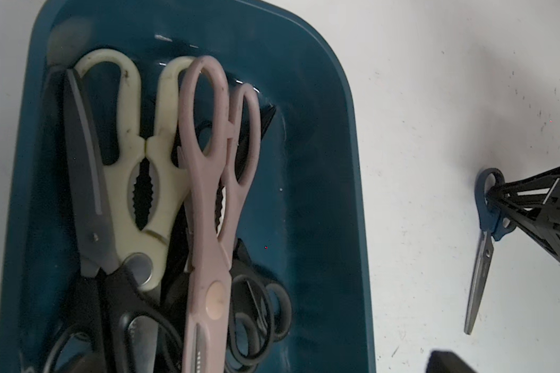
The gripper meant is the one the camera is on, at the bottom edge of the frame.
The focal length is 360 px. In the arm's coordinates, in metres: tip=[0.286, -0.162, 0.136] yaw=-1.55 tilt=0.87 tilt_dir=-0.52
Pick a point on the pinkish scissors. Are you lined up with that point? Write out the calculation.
Pinkish scissors: pixel (209, 165)
Spot straight below the gripper: (170, 319)
Gap right in the picture ≈ 0.012 m
Gap up in the picture ≈ 0.070 m
Picture right, in the arm's axes = (cos(yaw), sin(yaw)) = (cos(-1.55), sin(-1.55)) = (0.021, -1.000)
Picture up, in the arm's axes = (-sin(yaw), cos(yaw)) = (1.000, 0.021)
Move = gap right × picture right + gap up × picture up = 0.012 × (0.021, -1.000) + 0.070 × (1.000, 0.021) = (0.070, -0.011) m
Target = tip + move = (0.286, -0.162) + (0.070, -0.011) = (0.356, -0.173) m
Length of the move = √(0.070² + (-0.011)²) = 0.071 m
Lined up (within 0.02 m)? 0.071 ≥ 0.02, so no
